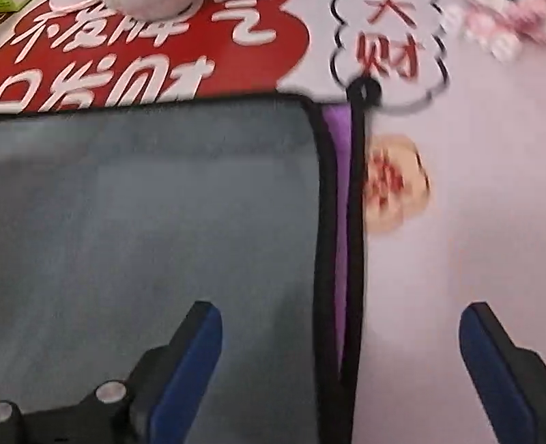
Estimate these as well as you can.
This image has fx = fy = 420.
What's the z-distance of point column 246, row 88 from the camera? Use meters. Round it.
Around 0.25 m.
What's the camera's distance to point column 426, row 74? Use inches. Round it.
Around 9 in.
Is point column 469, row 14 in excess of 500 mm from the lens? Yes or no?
No.
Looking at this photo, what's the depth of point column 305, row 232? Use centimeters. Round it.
Around 18 cm.
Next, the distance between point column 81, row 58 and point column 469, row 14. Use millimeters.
Around 299 mm.
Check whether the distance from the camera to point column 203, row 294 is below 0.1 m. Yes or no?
No.
